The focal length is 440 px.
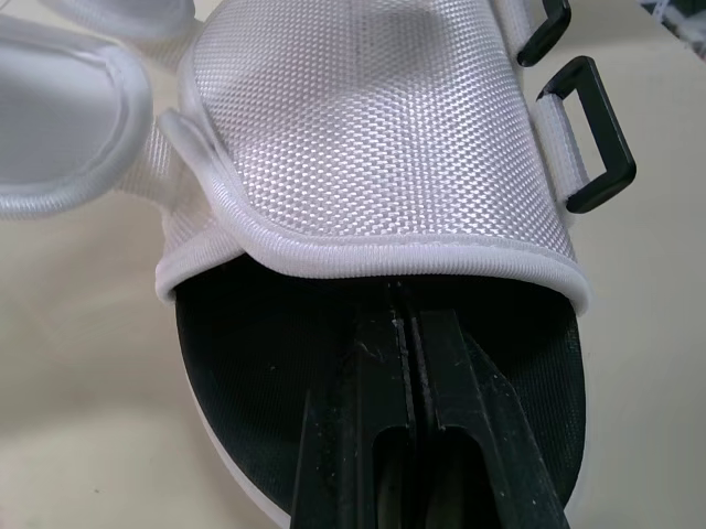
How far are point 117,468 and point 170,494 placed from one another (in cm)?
1.8

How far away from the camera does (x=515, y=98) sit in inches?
3.84

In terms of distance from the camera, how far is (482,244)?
2.98 inches

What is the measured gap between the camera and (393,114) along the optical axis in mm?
83

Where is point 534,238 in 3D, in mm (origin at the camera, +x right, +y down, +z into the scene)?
(35, -5, 81)

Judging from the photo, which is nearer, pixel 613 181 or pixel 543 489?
pixel 543 489

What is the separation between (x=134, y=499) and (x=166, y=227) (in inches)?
3.03

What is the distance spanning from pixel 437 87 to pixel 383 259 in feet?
0.129

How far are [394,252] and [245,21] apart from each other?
68mm

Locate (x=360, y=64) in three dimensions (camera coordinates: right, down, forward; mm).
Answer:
(2, -41, 87)

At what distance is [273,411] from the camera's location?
0.099 meters

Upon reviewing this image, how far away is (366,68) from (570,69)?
0.043 m

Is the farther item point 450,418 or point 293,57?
point 293,57

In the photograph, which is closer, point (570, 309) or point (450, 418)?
point (450, 418)

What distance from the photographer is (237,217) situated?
0.266 ft

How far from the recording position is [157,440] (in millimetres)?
124

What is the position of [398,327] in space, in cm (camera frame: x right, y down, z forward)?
(0.8, 1.1, 7.5)

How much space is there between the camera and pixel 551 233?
8.5cm

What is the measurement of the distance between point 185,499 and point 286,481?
0.150 ft

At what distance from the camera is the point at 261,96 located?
0.295 ft

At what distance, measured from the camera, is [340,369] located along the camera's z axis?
7.1 centimetres
